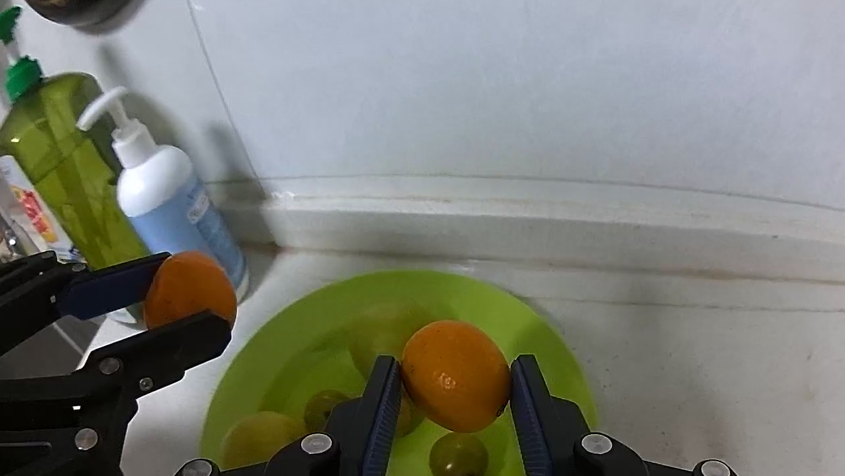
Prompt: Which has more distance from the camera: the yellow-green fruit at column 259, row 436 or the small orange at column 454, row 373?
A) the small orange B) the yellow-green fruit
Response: B

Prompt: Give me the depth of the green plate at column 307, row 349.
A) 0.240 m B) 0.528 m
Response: A

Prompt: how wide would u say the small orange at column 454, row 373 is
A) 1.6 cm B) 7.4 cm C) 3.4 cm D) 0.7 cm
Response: C

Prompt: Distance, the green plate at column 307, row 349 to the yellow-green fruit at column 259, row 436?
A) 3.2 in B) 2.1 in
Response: A

